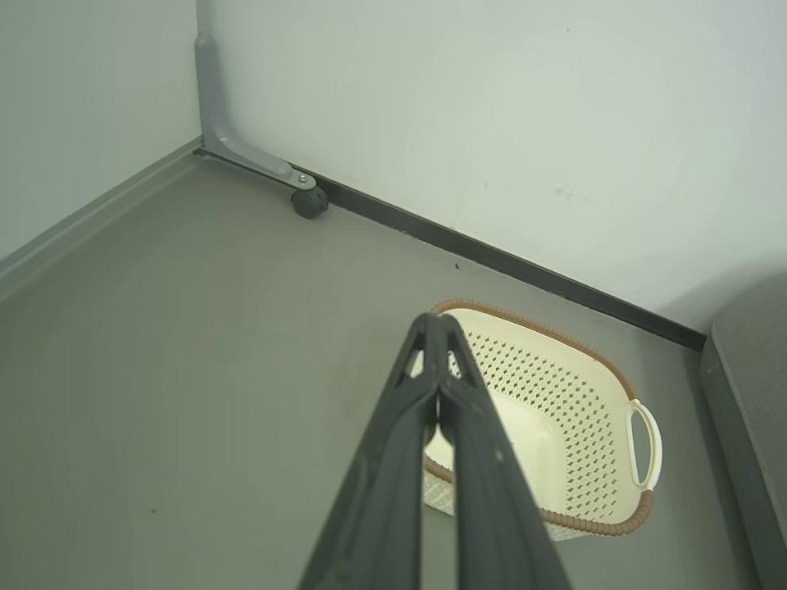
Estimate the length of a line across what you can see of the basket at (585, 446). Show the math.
Physical size ~ 26.5 cm
Endpoints: (517, 314), (630, 531)
Size in the image = sqrt((630 - 517)**2 + (531 - 314)**2) = 245 px
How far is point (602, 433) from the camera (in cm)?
51.8
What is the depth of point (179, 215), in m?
0.64
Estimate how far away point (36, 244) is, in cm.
45.4
